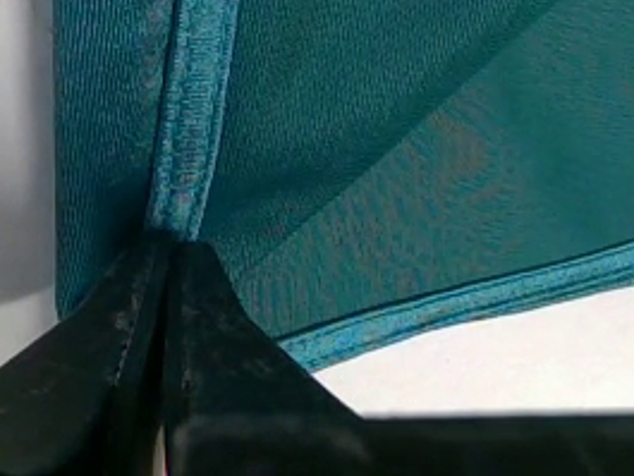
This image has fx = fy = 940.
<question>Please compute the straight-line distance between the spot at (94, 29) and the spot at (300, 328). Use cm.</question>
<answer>8.2 cm.</answer>
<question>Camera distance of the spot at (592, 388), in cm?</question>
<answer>25.5 cm.</answer>
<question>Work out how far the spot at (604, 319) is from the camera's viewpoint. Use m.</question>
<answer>0.235 m.</answer>
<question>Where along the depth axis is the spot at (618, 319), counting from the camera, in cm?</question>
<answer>23.9 cm.</answer>
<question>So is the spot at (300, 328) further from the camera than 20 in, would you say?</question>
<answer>Nope.</answer>
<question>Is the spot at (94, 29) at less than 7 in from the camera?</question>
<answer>Yep.</answer>
